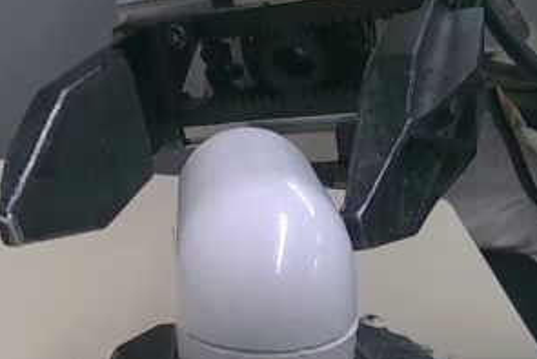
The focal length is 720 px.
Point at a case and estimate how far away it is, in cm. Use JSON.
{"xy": [266, 330], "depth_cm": 7.3}
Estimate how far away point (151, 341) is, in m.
0.09
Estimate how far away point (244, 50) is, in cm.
16.2
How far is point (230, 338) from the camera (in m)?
0.07
